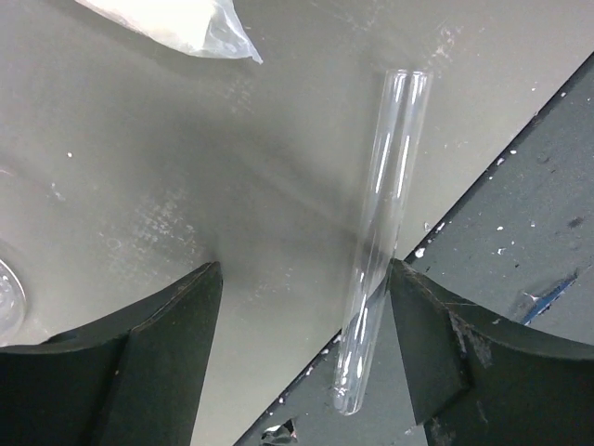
Imagine wiping the image blank with a sideways stroke beginning at the right border. Does the test tube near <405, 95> vanish ahead of the centre point? Answer: yes
Is a right pan the correct fix for the test tube being off-centre? Answer: yes
Within the frame, could more equal-width items be lined up side by side to the left of the small plastic bag near <202, 28> than to its right? Answer: no
